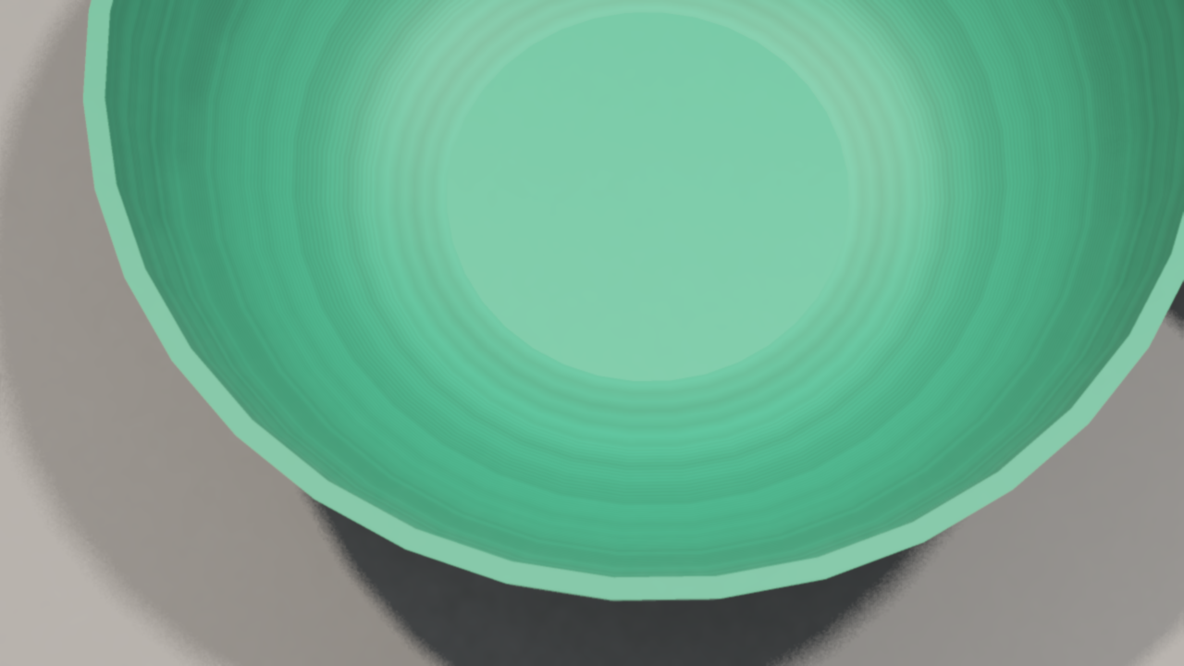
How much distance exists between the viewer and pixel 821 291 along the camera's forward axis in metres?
0.39

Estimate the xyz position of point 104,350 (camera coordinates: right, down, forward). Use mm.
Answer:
(-76, 3, 395)

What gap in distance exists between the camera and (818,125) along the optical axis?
403 mm

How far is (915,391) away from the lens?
14.83 inches

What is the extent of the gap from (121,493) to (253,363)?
42mm

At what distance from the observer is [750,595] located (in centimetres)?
38.1

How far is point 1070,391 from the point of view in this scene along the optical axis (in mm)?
343

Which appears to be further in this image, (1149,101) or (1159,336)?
(1159,336)

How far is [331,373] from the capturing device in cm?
37.3

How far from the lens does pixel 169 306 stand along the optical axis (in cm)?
34.1

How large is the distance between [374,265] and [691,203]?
5.1 centimetres

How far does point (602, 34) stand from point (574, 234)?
0.116 ft

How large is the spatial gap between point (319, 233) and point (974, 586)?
0.372ft

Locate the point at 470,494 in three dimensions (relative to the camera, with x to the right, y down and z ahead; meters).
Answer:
(-0.018, 0.023, 0.364)

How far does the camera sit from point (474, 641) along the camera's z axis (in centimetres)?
37.8

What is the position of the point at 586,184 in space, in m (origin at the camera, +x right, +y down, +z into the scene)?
(-0.001, -0.024, 0.400)

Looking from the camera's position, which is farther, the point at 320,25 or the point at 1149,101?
the point at 320,25

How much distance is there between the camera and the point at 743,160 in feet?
1.32

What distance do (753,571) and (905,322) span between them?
0.07m

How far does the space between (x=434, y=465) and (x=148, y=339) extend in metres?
0.06

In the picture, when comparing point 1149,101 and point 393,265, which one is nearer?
point 1149,101
